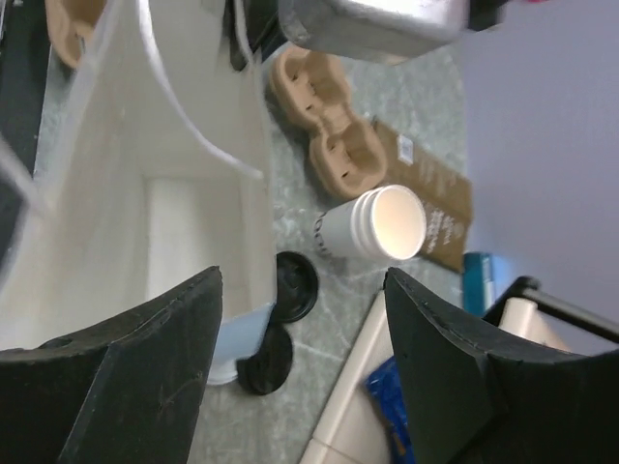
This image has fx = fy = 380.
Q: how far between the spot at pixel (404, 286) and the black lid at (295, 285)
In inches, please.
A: around 15.7 in
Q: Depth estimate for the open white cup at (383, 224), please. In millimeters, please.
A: around 433 mm
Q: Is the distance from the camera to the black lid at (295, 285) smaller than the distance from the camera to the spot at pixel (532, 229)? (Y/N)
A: Y
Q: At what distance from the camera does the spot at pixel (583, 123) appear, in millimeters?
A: around 615 mm
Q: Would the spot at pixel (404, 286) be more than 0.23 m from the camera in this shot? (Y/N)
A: N
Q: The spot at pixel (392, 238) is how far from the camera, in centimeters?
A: around 43.7 cm
